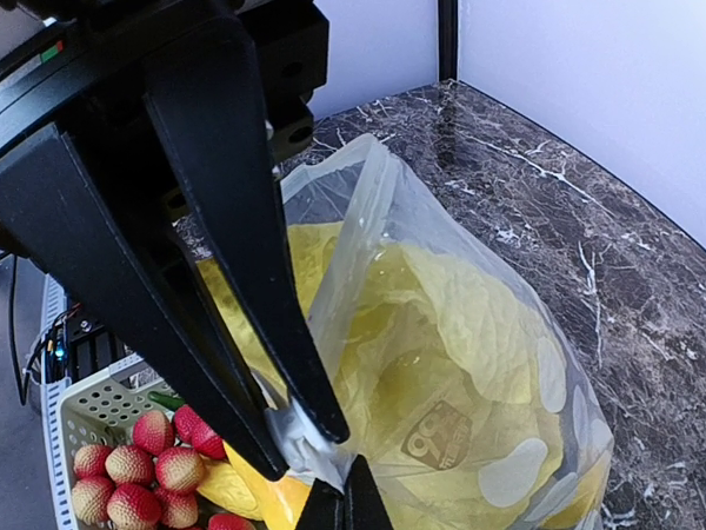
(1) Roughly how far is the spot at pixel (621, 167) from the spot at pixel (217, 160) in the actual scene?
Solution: The estimated distance from the spot at pixel (217, 160) to the spot at pixel (621, 167) is 64.7 centimetres.
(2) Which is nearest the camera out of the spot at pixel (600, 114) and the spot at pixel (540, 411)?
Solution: Comparing the spot at pixel (600, 114) with the spot at pixel (540, 411), the nearer to the camera is the spot at pixel (540, 411).
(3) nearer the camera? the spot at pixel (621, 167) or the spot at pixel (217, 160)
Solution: Looking at the spot at pixel (621, 167) and the spot at pixel (217, 160), the camera sits closer to the spot at pixel (217, 160).
